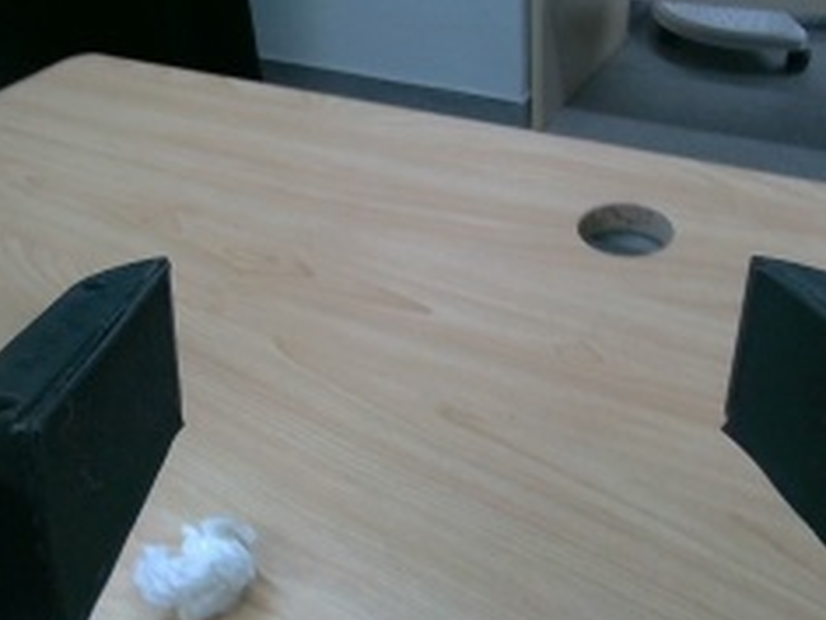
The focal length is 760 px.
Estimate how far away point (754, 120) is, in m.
1.648
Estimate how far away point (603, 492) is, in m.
0.281
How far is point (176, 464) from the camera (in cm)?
31.3
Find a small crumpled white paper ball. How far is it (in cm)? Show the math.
Location: (197, 569)
Edge pixels: (180, 531), (224, 611)
Size in the image = √((224 - 180)² + (611 - 531)²) = 91 px
Actual size ≈ 3.0 cm
Depth = focal length × actual size / size in the image = 760 × 3.0 / 91 = 25.1 cm
